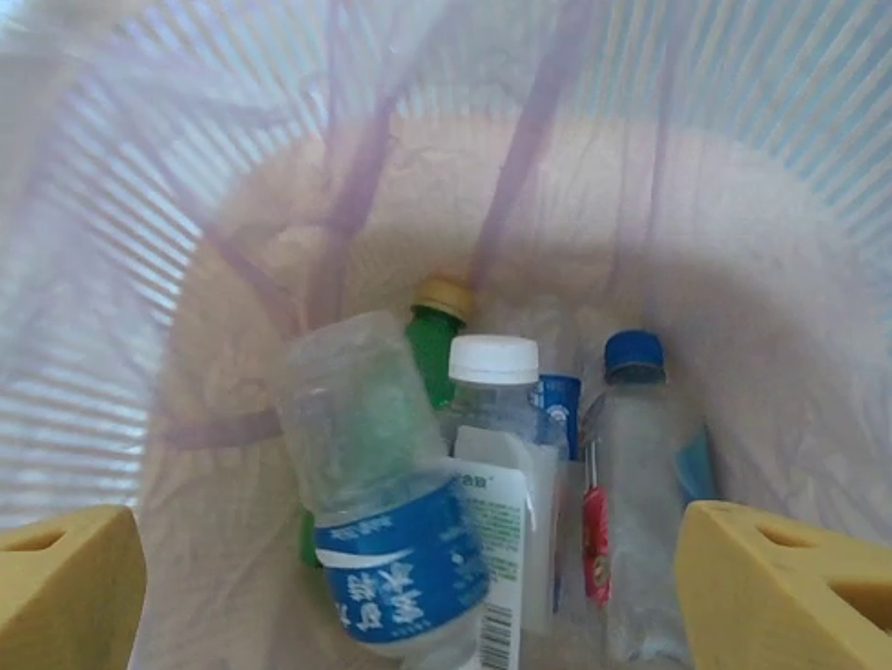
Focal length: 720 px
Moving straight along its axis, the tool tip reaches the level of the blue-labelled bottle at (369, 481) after 14.6cm.
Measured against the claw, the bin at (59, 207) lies left.
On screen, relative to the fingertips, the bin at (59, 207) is higher.
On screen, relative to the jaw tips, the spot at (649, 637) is lower.
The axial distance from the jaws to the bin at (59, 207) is 10.0cm.
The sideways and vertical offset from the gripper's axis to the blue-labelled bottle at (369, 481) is 1.4cm to the left and 12.1cm down.
